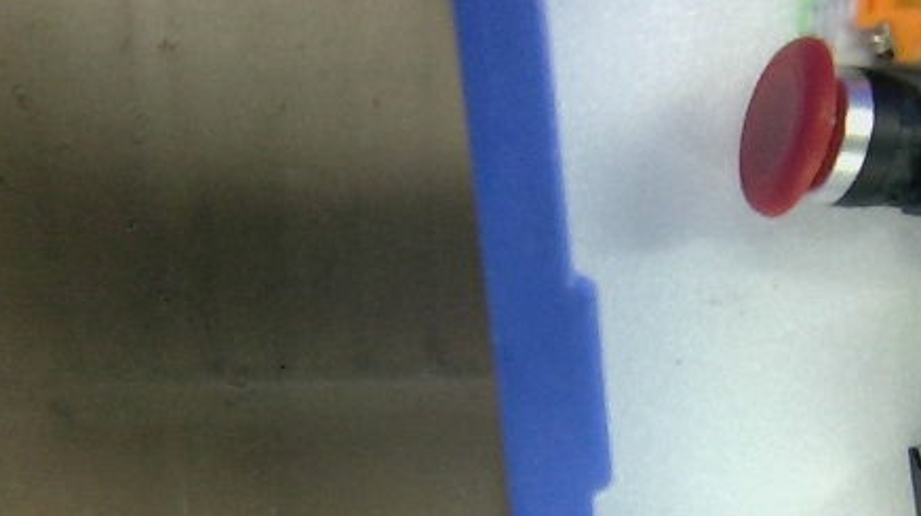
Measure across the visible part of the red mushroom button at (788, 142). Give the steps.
Actual size ≈ 3.7 cm
Opposite edges: (774, 215), (810, 36)
Size in the image = √((810 − 774)² + (215 − 36)²) = 183 px
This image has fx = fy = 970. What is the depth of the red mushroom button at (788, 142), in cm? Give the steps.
Depth = focal length × actual size ÷ size in the image = 970 × 3.7 ÷ 183 = 19.6 cm
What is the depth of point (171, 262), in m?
0.26
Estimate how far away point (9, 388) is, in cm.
26.2
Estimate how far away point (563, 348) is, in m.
0.14
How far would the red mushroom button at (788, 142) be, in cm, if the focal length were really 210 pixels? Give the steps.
Depth = focal length × actual size ÷ size in the image = 210 × 3.7 ÷ 183 = 4.2 cm
